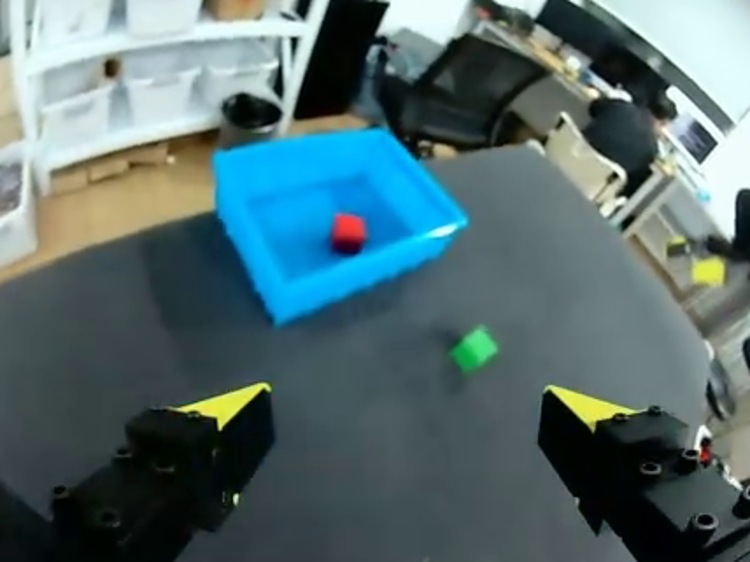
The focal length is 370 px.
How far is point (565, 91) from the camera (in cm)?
222.8
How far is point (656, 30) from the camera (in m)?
2.130
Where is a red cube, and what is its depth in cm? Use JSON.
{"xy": [347, 230], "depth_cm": 38.0}
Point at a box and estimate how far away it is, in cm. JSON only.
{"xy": [290, 282], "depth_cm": 26.9}
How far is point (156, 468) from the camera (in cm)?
6.2
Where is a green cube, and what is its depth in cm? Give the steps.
Position in the image: (474, 345)
Edges: (455, 366), (491, 335)
Apparent span = sqrt((491 - 455)^2 + (366 - 335)^2) = 48 px
True span ≈ 4.9 cm
Distance = focal length * true span / apparent span = 370 * 4.9 / 48 = 37.8 cm
